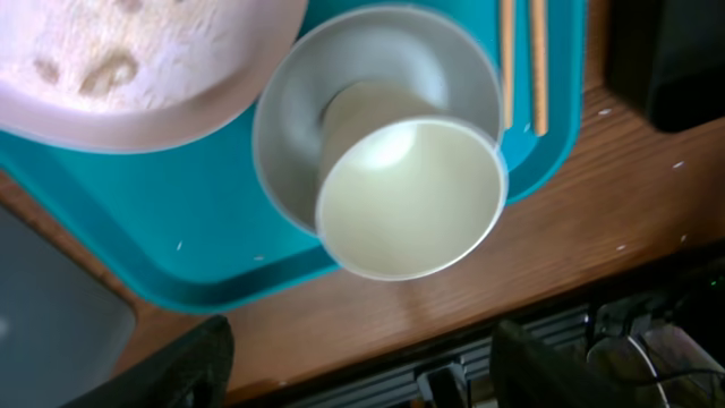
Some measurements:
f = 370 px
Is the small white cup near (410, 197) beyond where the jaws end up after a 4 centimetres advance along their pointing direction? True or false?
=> true
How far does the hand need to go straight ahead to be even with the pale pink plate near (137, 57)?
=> 0.113 metres
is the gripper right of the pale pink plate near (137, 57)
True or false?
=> true
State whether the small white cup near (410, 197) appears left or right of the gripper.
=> right
